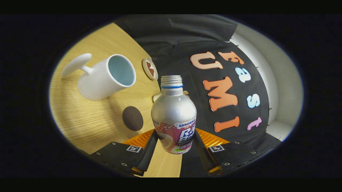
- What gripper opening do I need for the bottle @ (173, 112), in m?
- ~0.059 meters.
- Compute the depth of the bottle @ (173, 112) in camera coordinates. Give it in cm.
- ~9.8 centimeters.
